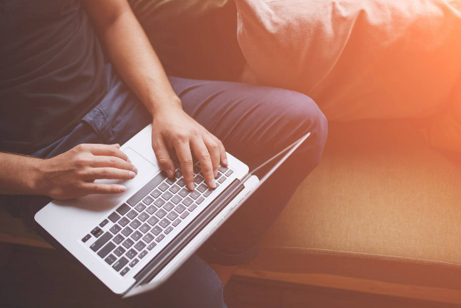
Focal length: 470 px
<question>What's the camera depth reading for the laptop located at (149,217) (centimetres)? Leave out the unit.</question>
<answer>83</answer>
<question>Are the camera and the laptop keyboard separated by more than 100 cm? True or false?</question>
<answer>False.</answer>
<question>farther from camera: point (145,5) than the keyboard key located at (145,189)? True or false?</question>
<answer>True.</answer>
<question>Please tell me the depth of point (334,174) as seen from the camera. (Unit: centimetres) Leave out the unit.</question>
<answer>107</answer>
